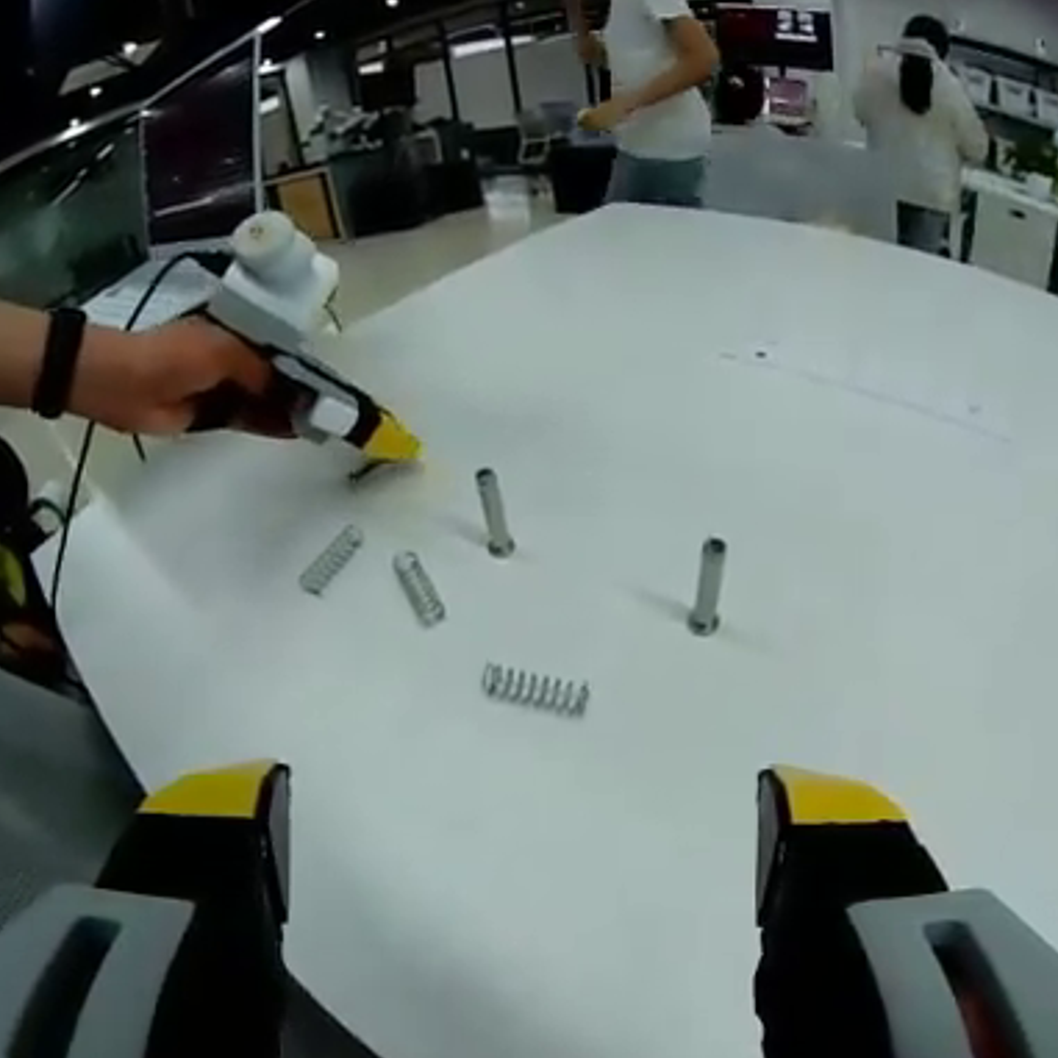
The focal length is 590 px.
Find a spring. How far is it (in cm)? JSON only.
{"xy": [504, 681], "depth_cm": 28.9}
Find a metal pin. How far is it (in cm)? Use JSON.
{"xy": [701, 620], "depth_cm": 29.3}
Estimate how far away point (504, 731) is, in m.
0.270
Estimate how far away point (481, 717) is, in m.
0.278
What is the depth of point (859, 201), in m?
0.979
